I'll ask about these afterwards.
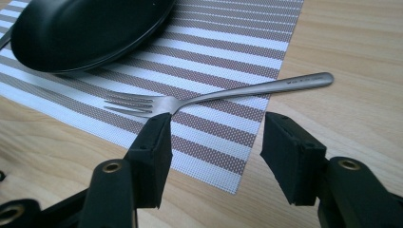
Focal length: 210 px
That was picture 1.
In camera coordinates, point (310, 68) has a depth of 7.2 inches.
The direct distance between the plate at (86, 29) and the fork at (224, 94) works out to 8.0 inches.
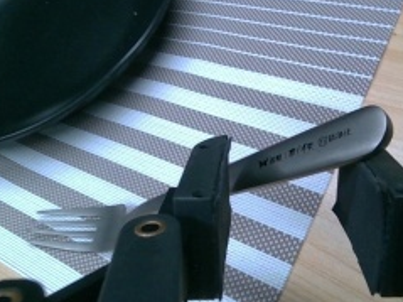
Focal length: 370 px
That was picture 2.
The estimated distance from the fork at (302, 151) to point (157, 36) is 7.5 inches.
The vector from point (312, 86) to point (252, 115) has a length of 1.4 inches.
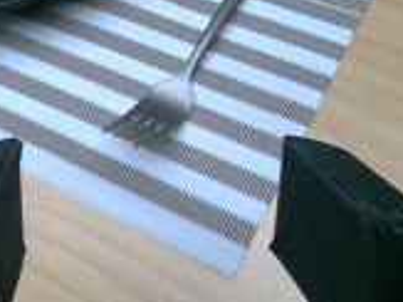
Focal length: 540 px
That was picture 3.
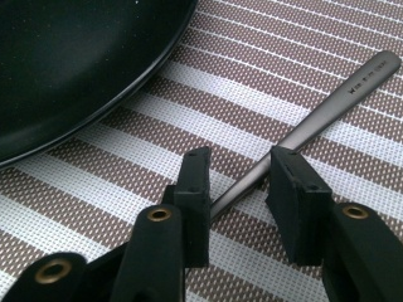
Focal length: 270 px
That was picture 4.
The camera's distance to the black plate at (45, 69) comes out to 5.2 inches.
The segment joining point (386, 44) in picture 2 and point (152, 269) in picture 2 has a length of 7.2 inches.
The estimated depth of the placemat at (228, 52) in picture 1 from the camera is 8.2 inches.
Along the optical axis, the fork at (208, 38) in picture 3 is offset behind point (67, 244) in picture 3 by 2.2 inches.
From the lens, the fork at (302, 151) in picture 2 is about 3.5 inches away.
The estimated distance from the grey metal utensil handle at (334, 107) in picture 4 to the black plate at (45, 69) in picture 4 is 5.2 inches.
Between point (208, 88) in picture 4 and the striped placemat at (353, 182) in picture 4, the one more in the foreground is the striped placemat at (353, 182) in picture 4.
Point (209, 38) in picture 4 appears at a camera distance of 5.7 inches.
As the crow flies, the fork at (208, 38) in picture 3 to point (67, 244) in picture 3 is 5.0 inches.
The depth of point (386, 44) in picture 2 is 7.3 inches.
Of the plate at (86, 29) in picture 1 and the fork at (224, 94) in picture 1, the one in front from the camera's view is the fork.
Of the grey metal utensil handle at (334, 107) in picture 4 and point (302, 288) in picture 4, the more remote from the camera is the grey metal utensil handle at (334, 107) in picture 4.
